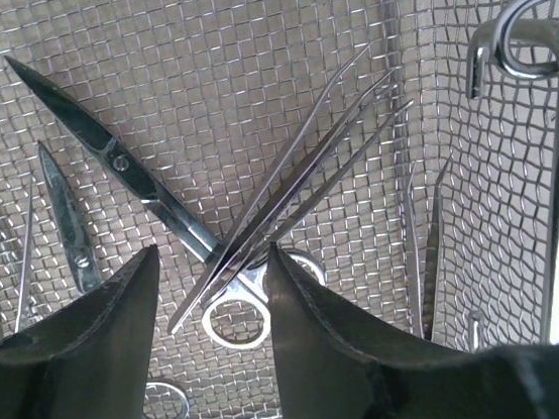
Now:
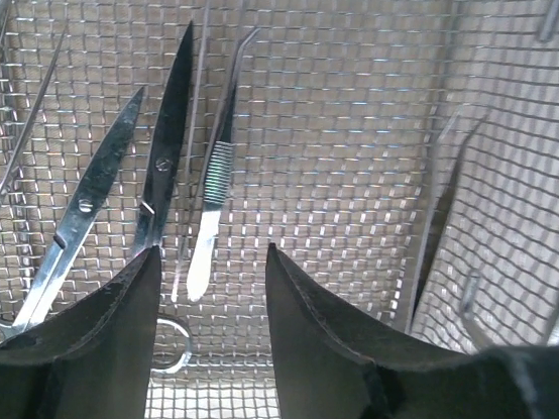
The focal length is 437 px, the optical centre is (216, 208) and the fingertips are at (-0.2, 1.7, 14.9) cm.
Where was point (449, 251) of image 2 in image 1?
[450, 283]
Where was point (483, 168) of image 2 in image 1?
[460, 203]
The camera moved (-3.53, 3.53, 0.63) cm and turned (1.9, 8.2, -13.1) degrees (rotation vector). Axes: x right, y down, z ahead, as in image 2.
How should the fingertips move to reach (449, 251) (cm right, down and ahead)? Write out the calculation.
Same point in image 1: (450, 283)
Lens distortion: small
Corrected for the turn = (450, 283) rotated by (-1.9, -8.2, 13.1) degrees = (354, 335)
Parallax in x = 354 − 449 = -95 px
Pixels from centre = 354 − 216 = 138 px
Depth = (focal length × move right − pixels from centre × move ahead) / parallax = (437 × (-3.53) − 138 × 0.63) / (-95) = (-1542.61 − 86.94) / (-95) = -1629.55 / (-95) = 17.2 cm
Right of the camera = (x − centre x) × depth / focal length = (449 − 216) × 17.2 / 437 = 9.2 cm
Down from the camera = (y − centre y) × depth / focal length = (251 − 208) × 17.2 / 437 = 1.7 cm
From the fingertips = (right, down, depth) − fingertips = (9.2, 1.7, 17.2) − (-0.2, 1.7, 14.9) = (9.4, 0.0, 2.3) cm
Would closing now pinch that exact spot? no
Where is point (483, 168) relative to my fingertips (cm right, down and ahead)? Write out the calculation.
Same point in image 1: (460, 203)
Lens distortion: small
Corrected for the turn = (460, 203) rotated by (-1.9, -8.2, 13.1) degrees = (378, 262)
Parallax in x = 378 − 483 = -105 px
Pixels from centre = 378 − 216 = 162 px
Depth = (focal length × move right − pixels from centre × move ahead) / parallax = (437 × (-3.53) − 162 × 0.63) / (-105) = (-1542.61 − 102.06) / (-105) = -1644.67 / (-105) = 15.7 cm
Right of the camera ≈ 9.8 cm
Down from the camera ≈ -1.4 cm
From the fingertips = (right, down, depth) − fingertips = (9.8, -1.4, 15.7) − (-0.2, 1.7, 14.9) = (10.0, -3.1, 0.8) cm
Would closing now pinch that exact spot? no
